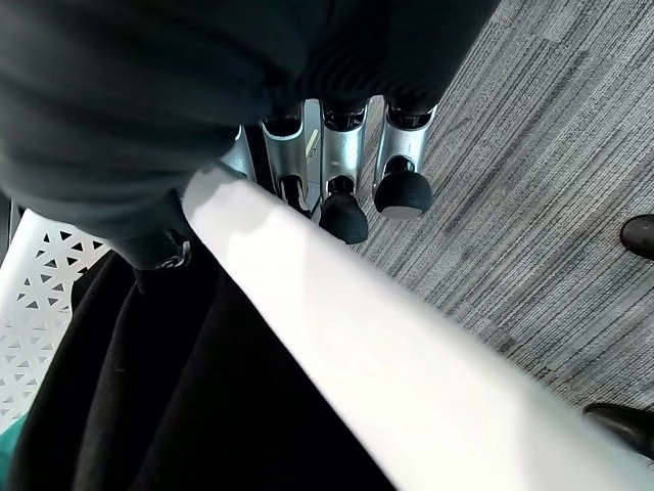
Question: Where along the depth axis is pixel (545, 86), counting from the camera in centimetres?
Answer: The camera is 56.0 centimetres from pixel (545, 86).

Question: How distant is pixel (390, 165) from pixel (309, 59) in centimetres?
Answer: 6.7 centimetres

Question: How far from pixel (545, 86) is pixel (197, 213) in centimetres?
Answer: Roughly 71.5 centimetres.

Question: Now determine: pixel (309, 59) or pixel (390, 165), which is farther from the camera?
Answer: Farther: pixel (390, 165)

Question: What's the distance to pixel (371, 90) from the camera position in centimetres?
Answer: The depth is 7.4 centimetres.

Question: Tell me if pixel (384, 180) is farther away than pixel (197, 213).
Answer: yes

